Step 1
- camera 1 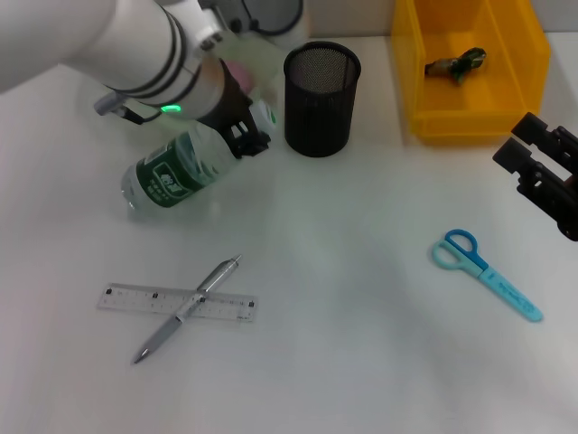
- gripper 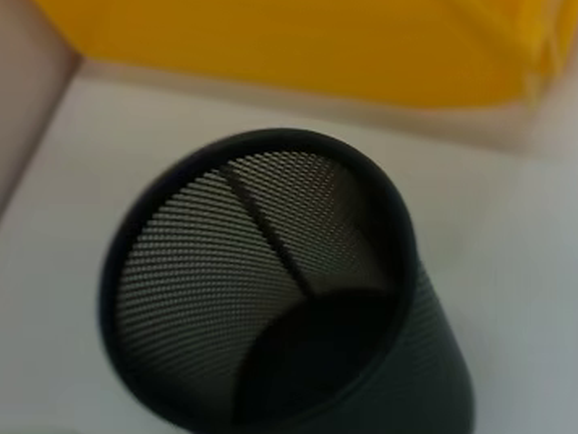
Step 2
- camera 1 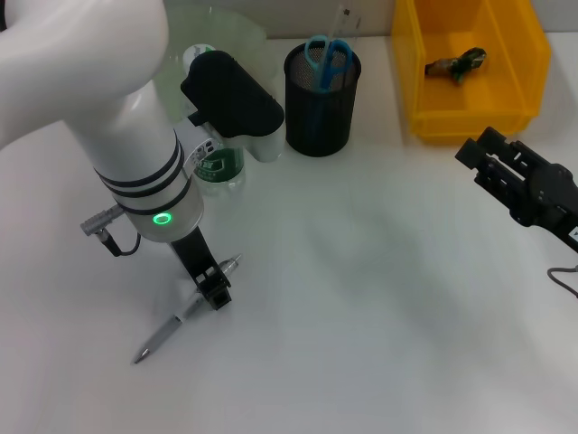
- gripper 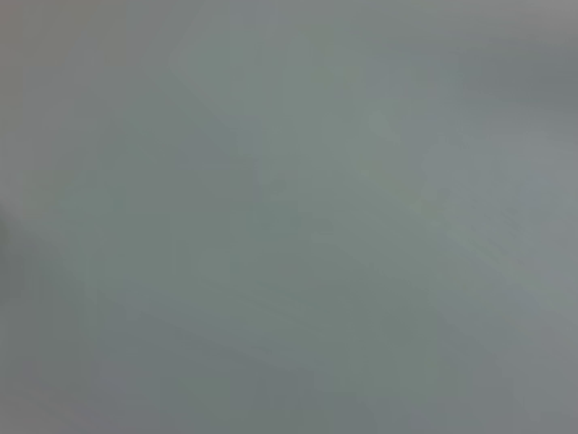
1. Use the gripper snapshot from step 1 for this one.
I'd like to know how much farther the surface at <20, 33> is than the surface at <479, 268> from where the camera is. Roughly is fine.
7 cm
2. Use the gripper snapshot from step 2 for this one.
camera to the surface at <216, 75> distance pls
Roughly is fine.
20 cm
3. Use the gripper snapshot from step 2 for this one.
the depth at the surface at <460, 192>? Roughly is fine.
20 cm
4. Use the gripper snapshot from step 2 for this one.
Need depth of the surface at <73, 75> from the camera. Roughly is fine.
20 cm
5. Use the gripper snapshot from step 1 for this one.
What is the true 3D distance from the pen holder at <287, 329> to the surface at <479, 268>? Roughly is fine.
7 cm
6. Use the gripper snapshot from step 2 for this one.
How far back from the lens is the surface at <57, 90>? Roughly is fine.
20 cm
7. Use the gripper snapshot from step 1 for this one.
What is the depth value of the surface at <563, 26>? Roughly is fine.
33 cm
